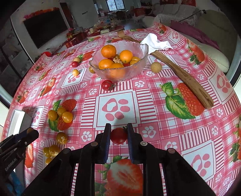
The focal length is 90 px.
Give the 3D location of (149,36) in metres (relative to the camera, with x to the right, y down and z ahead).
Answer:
(0.090, -0.187, 0.202)

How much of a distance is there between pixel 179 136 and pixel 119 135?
88 millimetres

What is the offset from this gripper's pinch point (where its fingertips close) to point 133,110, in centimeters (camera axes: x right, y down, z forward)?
(2.4, -2.4, 1.6)

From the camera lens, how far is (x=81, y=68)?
0.862 ft

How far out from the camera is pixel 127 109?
0.149 metres

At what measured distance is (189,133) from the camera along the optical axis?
104mm

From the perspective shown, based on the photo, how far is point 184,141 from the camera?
0.100 meters

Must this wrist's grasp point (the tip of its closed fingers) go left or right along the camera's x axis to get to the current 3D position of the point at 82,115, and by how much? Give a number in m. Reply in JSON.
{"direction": "left", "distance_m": 0.066}

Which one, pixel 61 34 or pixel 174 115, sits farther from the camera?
pixel 61 34

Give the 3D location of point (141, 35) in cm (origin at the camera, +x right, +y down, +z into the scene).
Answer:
(10.7, -30.3, 32.9)

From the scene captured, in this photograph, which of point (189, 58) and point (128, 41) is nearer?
point (189, 58)

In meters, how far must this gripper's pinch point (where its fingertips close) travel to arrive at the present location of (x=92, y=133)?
0.045

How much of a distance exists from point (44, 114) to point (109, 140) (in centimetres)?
21.2

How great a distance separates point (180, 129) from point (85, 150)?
0.420 feet

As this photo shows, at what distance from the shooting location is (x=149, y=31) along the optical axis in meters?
0.350

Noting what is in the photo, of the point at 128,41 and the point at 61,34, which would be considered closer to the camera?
the point at 128,41

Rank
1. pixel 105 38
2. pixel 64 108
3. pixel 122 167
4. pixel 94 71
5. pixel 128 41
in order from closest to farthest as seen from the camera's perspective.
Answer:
1. pixel 122 167
2. pixel 64 108
3. pixel 94 71
4. pixel 128 41
5. pixel 105 38

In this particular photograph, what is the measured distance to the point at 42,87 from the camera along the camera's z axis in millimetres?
277

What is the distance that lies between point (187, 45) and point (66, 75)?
0.400 m

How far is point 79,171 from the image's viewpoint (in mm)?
47

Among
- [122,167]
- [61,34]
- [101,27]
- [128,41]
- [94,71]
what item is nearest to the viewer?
[122,167]

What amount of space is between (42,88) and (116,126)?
0.338m

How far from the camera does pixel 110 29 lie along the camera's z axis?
1.233 m

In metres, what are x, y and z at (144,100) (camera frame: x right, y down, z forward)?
(0.044, -0.005, 0.152)

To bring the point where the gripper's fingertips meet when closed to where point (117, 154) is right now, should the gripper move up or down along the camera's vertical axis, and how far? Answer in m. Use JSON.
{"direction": "down", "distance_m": 0.035}

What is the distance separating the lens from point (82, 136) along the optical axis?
0.139 meters
